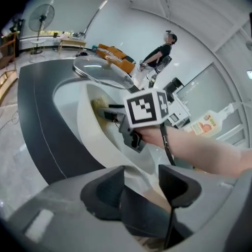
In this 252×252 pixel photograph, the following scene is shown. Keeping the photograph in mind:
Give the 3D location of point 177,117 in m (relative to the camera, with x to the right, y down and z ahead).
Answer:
(1.540, -0.289, 1.902)

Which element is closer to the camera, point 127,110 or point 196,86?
point 127,110

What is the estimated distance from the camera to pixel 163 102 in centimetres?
12.3

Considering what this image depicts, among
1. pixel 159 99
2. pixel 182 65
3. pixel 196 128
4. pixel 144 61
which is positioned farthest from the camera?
pixel 182 65

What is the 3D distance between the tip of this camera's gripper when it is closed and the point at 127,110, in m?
0.10

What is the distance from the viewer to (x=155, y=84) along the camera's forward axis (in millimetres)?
2222

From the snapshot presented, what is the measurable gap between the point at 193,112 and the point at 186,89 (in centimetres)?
85.7

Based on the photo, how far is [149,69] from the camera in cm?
114.4

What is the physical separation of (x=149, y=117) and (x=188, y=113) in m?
2.33

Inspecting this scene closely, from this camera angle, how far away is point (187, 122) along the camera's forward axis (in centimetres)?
179.3

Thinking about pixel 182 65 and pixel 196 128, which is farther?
pixel 182 65

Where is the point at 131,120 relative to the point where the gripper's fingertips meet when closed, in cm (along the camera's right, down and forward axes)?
(-1.7, -6.7, 3.5)

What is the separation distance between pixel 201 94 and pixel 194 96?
26.7cm

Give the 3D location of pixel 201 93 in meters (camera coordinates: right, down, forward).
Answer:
(2.360, -1.085, 1.532)

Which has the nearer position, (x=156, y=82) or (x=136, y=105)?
(x=136, y=105)

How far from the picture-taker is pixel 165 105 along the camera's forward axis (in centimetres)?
13.3

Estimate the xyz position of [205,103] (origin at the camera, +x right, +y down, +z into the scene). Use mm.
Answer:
(2571, -785, 1559)

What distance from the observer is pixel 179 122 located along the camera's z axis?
7.125ft

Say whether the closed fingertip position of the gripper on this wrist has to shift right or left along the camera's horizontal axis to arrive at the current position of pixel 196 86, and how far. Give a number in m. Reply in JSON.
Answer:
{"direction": "right", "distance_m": 2.118}

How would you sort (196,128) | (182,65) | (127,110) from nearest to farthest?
1. (127,110)
2. (196,128)
3. (182,65)

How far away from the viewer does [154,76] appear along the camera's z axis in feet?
3.96

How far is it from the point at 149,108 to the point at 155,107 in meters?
0.01

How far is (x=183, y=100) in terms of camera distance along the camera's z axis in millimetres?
1949

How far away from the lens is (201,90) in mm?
1489

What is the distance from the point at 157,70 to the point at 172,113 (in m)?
1.37
